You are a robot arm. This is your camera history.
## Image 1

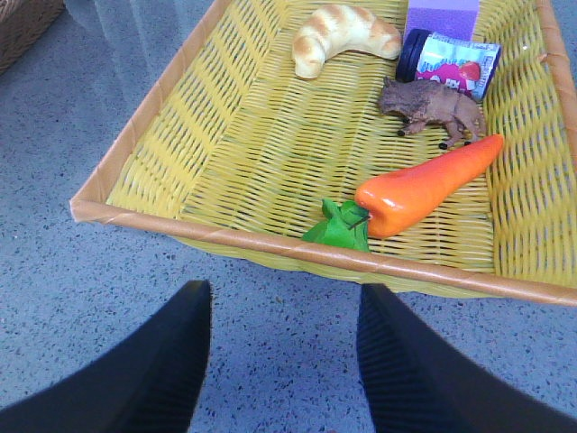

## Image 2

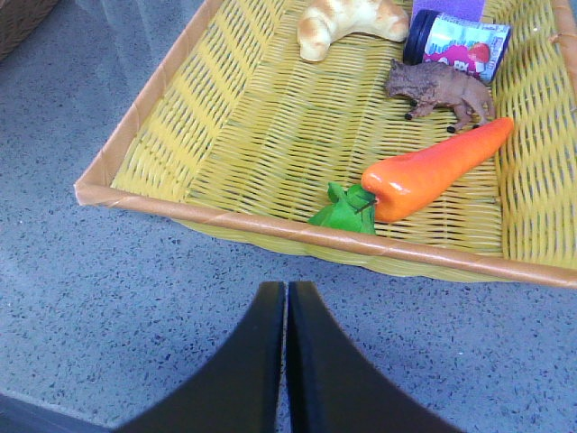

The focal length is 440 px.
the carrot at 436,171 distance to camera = 11.6 inches.
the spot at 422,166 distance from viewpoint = 11.5 inches.
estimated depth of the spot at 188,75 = 12.8 inches.
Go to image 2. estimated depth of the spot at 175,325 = 10.9 inches.
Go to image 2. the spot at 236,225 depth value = 8.9 inches.
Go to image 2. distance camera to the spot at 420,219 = 11.9 inches.
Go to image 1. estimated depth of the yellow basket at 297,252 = 8.8 inches.
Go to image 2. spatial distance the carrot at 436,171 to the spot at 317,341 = 9.3 inches.
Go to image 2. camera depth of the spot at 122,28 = 18.4 inches.
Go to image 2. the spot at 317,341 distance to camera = 3.3 inches.
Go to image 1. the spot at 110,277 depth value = 12.0 inches.
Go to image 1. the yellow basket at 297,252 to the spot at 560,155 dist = 7.3 inches.
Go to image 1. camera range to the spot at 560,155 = 11.1 inches.
